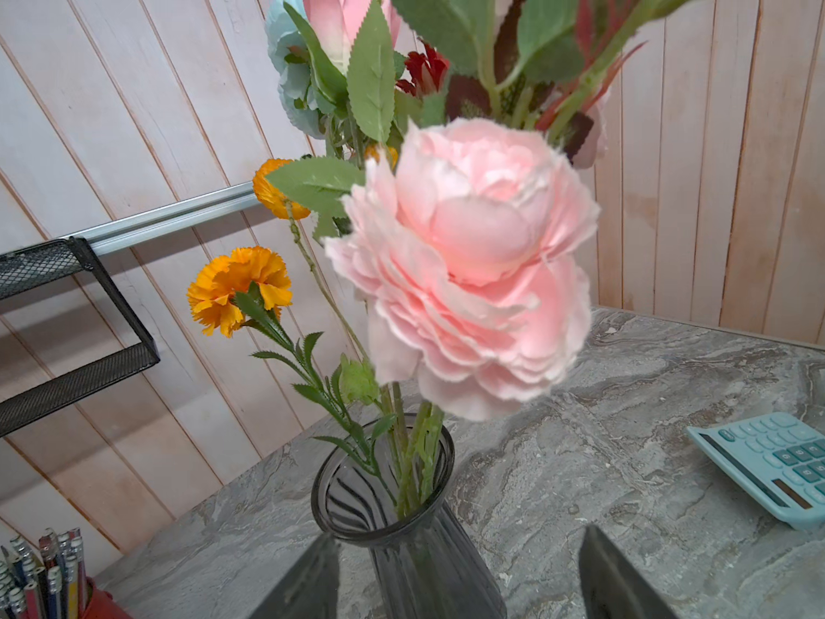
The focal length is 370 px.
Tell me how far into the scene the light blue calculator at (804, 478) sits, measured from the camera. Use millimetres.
~357 millimeters
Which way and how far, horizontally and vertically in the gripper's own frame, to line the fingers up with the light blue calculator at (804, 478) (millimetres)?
338 millimeters right, 190 millimeters down
